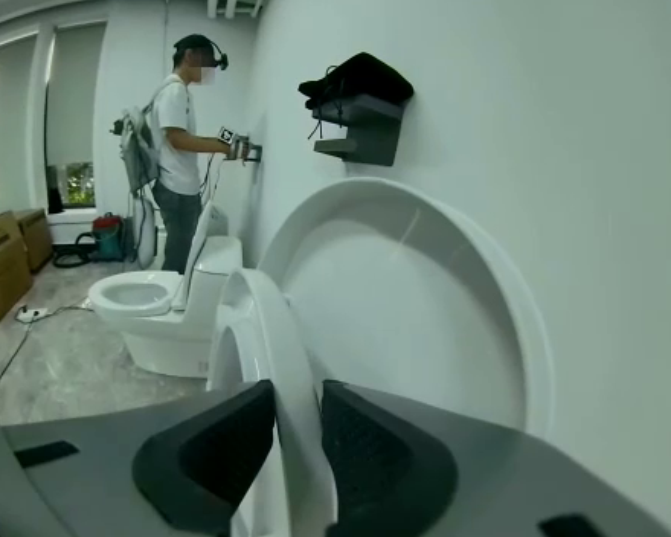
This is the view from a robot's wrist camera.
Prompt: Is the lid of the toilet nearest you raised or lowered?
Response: Raised

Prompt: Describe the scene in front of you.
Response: You are close to a white toilet with its lid up against a pale wall, and your gripper is at its seat. Farther along the wall, a person in a white T-shirt and dark cap stands by a second toilet, wearing a backpack and holding a device. Cardboard boxes and cables are on the grey floor to the left, near a window with a blind.

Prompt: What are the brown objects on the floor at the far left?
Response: They are cardboard boxes.

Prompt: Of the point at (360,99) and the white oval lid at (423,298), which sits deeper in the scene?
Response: The point at (360,99).

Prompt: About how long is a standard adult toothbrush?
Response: A standard adult toothbrush is roughly 19 centimetres long.

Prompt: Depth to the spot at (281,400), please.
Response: About 10.3cm.

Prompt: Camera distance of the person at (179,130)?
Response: About 83.3cm.

